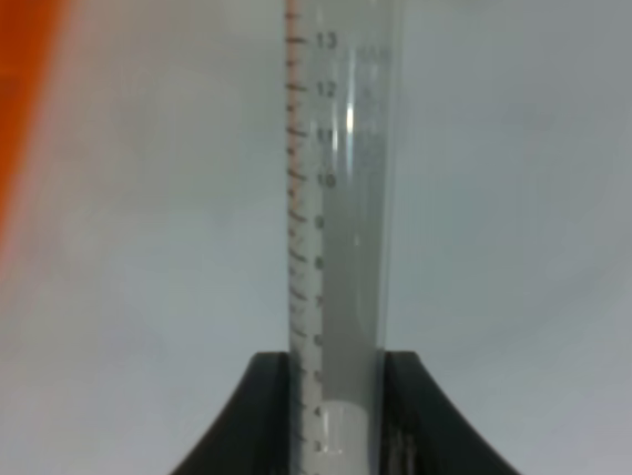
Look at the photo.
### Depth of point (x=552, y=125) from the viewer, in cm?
Point (x=552, y=125) sits about 20.1 cm away.

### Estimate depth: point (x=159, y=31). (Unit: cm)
I'd estimate 19.8 cm.

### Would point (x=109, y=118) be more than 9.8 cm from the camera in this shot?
Yes.

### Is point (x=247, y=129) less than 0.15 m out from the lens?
No.

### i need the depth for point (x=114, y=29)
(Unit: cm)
Approximately 19.9 cm.

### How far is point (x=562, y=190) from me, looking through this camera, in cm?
It's 20.4 cm away.

